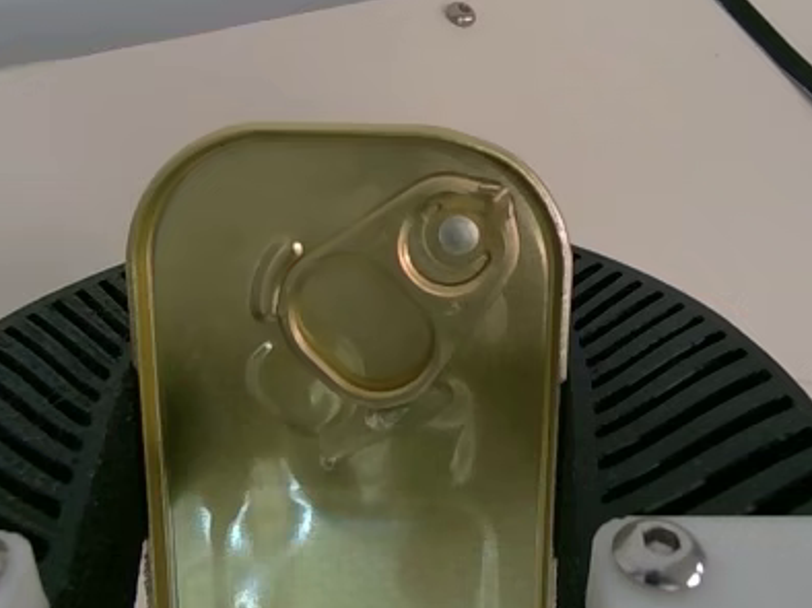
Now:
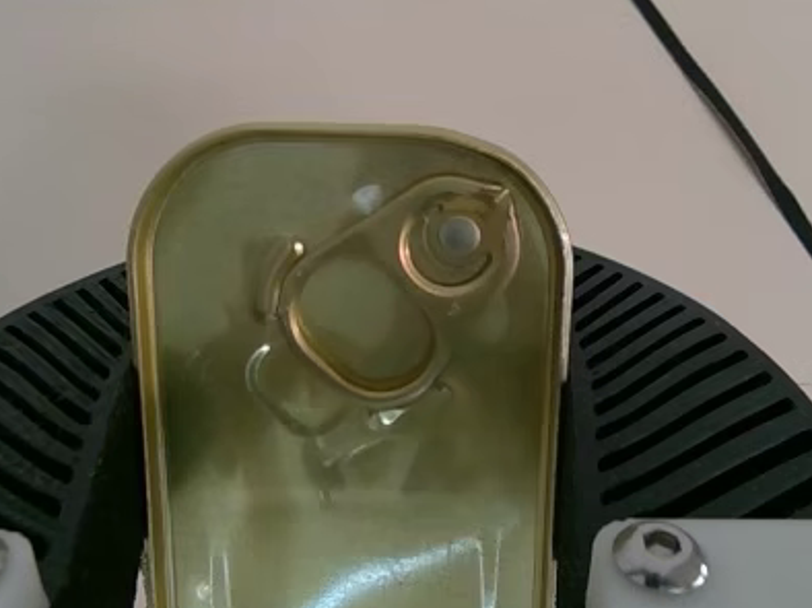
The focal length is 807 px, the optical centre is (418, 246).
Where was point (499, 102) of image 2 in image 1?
[540, 146]
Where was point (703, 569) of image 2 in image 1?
on the gripper
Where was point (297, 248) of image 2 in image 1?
moved
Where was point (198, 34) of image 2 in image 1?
[167, 130]
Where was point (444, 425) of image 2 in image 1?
moved
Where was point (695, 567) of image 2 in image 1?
on the gripper
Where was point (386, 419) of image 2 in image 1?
moved
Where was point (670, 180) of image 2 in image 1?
[770, 206]
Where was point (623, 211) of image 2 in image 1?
[707, 256]
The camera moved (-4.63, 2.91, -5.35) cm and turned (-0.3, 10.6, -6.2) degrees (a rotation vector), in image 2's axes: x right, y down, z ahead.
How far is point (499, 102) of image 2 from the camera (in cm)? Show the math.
In image 1: (540, 146)
Lens distortion: small
Without the rotation = (540, 146) rotated by (0.3, -10.6, 6.2) degrees = (400, 148)
Shift in x = 400 - 499 = -99 px
Pixels from centre = 400 - 418 = -18 px
Depth = (focal length * move right - pixels from centre * move ahead) / shift = (807 * (-4.63) - (-18) * (-5.35)) / (-99) = (-3736.41 - 96.3) / (-99) = -3832.71 / (-99) = 38.7 cm
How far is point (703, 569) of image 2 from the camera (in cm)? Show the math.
In image 1: it moves with the camera, so can't triangulate
Depth by eye ~ 6.4 cm
